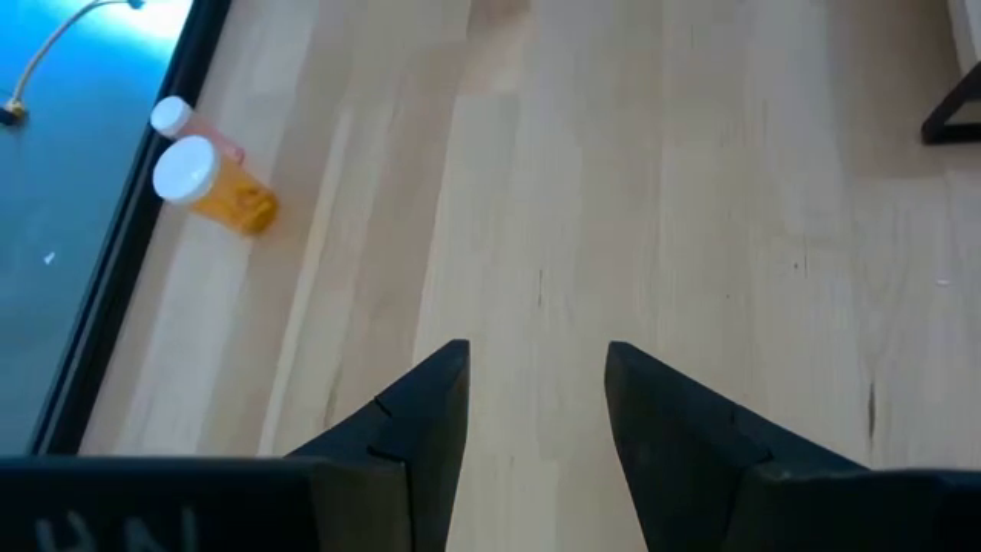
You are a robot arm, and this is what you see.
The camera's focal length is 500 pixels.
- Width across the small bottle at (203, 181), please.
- Just about 4.0 cm.
